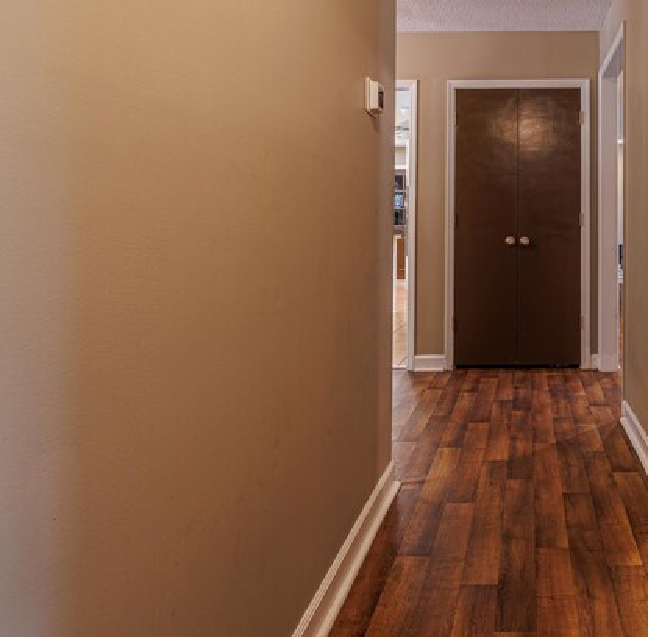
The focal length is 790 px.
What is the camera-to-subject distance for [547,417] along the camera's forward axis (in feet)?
14.0

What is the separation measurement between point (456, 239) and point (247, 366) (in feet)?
14.9

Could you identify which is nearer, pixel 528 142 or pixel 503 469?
pixel 503 469

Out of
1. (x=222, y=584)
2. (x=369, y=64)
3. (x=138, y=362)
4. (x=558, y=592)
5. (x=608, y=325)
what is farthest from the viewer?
(x=608, y=325)

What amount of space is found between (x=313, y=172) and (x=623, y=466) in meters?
2.22

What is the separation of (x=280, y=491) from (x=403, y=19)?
14.5 ft

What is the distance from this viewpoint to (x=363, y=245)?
2.48 metres

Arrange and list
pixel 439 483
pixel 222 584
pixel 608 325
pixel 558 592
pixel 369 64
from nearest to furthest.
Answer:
pixel 222 584
pixel 558 592
pixel 369 64
pixel 439 483
pixel 608 325

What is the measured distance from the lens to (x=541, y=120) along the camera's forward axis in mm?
5634

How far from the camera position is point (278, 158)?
1602mm

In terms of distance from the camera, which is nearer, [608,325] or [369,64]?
[369,64]

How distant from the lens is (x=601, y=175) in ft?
18.1

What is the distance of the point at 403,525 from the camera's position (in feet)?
9.00

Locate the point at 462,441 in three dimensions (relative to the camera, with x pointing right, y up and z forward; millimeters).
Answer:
(683, -600, 3834)

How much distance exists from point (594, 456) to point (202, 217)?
9.23ft

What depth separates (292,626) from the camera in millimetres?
1742

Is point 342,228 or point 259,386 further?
point 342,228

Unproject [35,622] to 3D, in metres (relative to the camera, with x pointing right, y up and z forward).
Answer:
(-0.29, -0.30, 0.83)

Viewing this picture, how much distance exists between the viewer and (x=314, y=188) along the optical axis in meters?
1.90

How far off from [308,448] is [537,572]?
3.03 ft

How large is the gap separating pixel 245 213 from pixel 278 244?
0.21 meters

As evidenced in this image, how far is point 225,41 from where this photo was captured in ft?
4.22

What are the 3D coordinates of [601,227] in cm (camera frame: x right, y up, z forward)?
(203, 67, 559)
